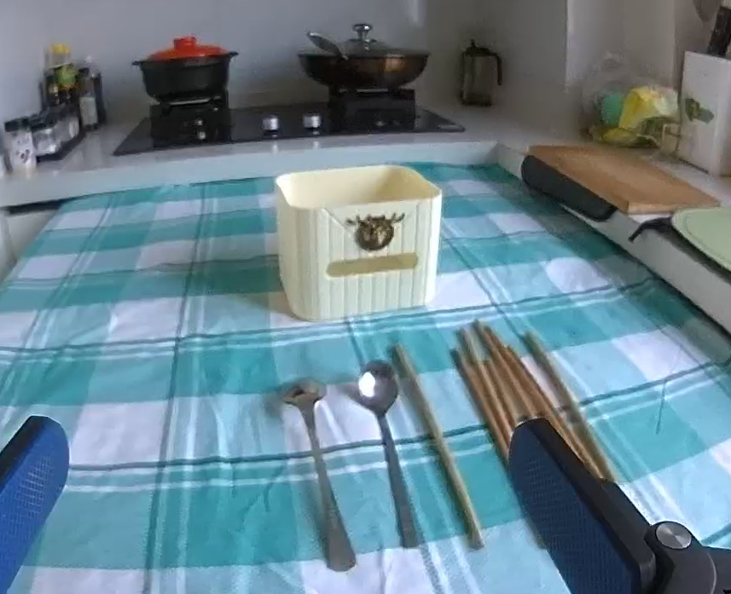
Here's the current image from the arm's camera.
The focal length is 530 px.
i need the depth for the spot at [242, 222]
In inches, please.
I'd say 30.9 inches.
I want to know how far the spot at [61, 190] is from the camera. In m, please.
Roughly 0.872 metres.
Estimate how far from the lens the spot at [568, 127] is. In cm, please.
That's 115.3 centimetres.
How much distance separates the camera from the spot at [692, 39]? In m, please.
Maybe 0.939 metres.
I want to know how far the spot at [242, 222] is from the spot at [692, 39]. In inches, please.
Best guess: 42.5 inches.
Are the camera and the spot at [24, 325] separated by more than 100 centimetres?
No
